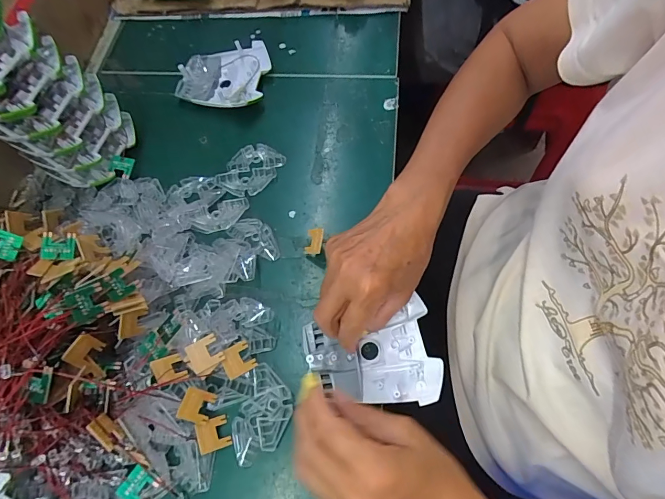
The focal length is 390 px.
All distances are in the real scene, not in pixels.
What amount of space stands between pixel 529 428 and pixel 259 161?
390 mm

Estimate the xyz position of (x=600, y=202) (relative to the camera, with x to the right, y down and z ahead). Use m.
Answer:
(0.177, -0.031, 0.256)

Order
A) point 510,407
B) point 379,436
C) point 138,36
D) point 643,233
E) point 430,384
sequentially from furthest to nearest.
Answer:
point 138,36 → point 510,407 → point 430,384 → point 379,436 → point 643,233

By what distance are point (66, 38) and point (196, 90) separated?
21.1 centimetres

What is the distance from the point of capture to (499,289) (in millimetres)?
390

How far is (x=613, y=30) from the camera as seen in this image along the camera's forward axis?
0.246 meters

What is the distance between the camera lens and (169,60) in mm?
521

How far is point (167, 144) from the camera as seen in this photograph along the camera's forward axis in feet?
1.533

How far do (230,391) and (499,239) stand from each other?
32.5cm

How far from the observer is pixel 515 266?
38.0cm

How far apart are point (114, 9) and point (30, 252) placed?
1.397ft

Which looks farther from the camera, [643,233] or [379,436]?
[379,436]

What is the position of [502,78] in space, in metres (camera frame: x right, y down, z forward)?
(0.152, -0.153, 0.347)

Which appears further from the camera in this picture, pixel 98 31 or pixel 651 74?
pixel 98 31

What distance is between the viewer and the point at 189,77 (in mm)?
490

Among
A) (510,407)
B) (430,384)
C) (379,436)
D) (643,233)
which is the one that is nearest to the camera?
(643,233)

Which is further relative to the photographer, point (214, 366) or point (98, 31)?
point (98, 31)

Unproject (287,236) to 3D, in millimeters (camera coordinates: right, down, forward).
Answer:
(-47, -14, 404)

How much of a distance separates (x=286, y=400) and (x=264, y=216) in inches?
7.35

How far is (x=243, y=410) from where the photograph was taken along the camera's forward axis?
0.334 metres

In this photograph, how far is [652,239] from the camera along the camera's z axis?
23.0 centimetres

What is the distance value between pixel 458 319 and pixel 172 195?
34.6 centimetres

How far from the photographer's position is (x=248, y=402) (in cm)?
33.6
